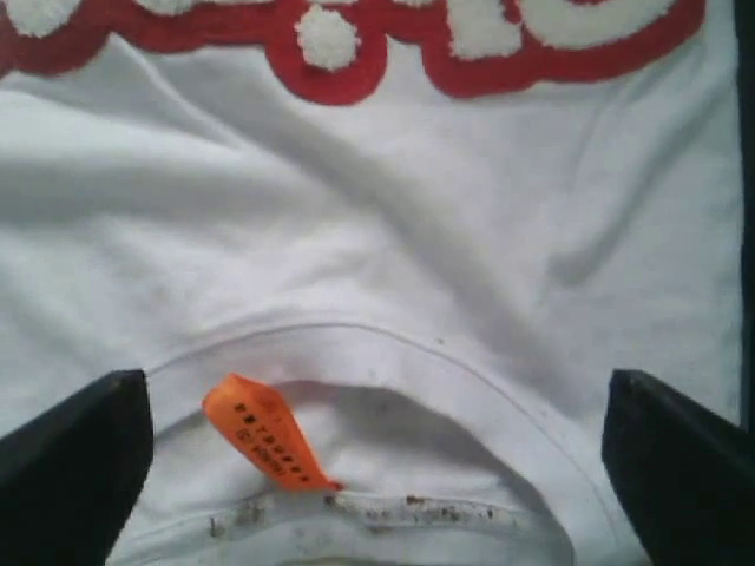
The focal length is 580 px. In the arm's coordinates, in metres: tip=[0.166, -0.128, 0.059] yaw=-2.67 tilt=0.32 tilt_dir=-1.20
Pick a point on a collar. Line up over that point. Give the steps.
Collar: at (355, 342)
Spot straight below the gripper: (373, 351)
Error right in the picture ≈ -0.006 m
Error up in the picture ≈ 0.002 m
Picture right, in the arm's axes = (cos(yaw), sin(yaw)) = (cos(-2.67), sin(-2.67)) = (-0.891, -0.454)
Picture up, in the arm's axes = (-sin(yaw), cos(yaw)) = (0.454, -0.891)
Move = error right × picture right + error up × picture up = -0.006 × (-0.891, -0.454) + 0.002 × (0.454, -0.891) = (0.006, 0.001) m
New position = tip + move = (0.166, -0.128) + (0.006, 0.001) = (0.172, -0.127) m
Length of the move = √(0.006² + 0.001²) = 0.006 m
Lined up to begin with (within 0.02 m)? 0.006 < 0.02, so yes
